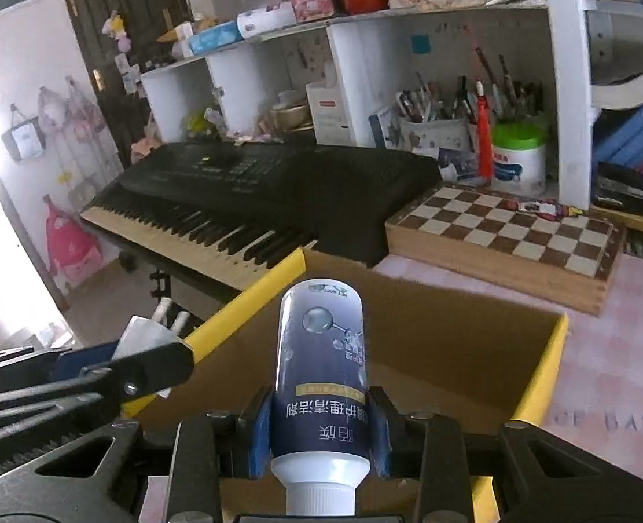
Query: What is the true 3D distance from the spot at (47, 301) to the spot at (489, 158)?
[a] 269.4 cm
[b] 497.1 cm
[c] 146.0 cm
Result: a
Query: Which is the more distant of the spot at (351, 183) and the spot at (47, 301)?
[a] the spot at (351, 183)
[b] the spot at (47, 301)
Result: b
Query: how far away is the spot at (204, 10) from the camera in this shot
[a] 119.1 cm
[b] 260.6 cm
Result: a
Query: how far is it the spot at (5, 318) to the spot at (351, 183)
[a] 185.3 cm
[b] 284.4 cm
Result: b
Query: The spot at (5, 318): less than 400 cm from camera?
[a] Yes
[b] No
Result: a
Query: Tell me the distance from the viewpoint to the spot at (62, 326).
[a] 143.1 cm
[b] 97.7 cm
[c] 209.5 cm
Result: c
